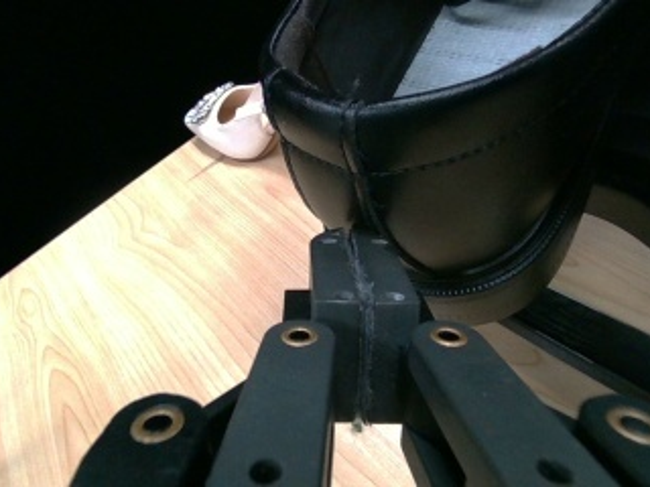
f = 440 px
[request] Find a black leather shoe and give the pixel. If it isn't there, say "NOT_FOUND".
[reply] column 451, row 132
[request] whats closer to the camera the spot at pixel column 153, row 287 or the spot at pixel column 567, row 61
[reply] the spot at pixel column 567, row 61
